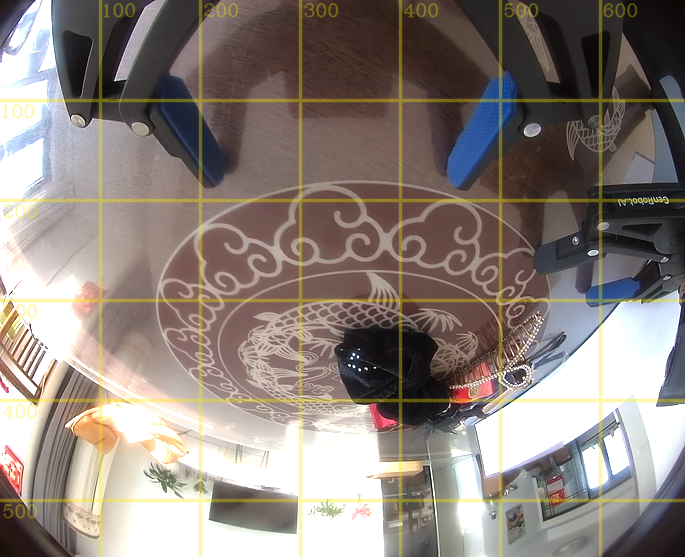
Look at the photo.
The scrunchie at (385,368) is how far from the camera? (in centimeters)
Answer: roughly 15.1 cm
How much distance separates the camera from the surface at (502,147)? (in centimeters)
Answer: roughly 7.0 cm
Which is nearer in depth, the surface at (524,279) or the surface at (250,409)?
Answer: the surface at (524,279)
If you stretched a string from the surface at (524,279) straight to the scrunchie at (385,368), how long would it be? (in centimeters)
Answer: roughly 11.6 cm
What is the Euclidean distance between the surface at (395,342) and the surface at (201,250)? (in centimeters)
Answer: roughly 13.1 cm
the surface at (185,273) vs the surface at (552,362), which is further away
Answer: the surface at (552,362)
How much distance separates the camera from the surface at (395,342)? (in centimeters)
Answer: roughly 15.9 cm
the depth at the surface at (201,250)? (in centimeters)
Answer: roughly 13.9 cm
